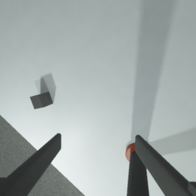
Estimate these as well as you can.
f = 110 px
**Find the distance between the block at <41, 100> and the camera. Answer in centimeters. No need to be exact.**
Roughly 45 cm from the viewpoint.

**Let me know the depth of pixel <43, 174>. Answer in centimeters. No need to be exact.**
That's 208 cm.

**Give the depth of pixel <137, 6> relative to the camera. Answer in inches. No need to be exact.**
I'd say 12 in.

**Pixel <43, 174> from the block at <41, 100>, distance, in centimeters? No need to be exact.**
roughly 231 cm

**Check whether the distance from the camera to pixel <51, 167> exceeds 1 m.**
Yep

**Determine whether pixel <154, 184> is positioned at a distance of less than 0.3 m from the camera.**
Nope

